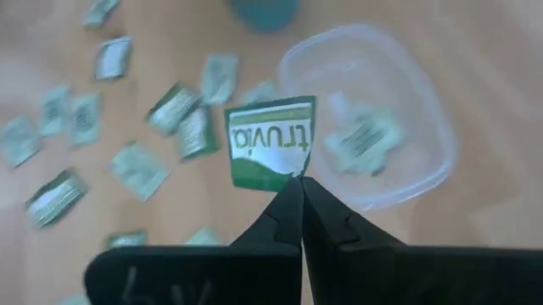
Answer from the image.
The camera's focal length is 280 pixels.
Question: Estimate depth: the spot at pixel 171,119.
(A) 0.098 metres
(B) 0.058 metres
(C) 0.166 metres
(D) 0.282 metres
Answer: D

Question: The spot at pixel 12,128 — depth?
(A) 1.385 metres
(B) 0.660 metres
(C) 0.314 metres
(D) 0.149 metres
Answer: C

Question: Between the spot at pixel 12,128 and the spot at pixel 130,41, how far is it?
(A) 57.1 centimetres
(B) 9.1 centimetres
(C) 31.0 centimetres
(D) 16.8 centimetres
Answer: D

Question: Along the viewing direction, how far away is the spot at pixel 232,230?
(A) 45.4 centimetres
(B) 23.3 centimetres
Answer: B

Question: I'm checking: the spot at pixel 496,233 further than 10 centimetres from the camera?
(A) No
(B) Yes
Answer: B

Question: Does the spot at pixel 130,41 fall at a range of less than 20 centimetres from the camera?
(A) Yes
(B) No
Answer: B

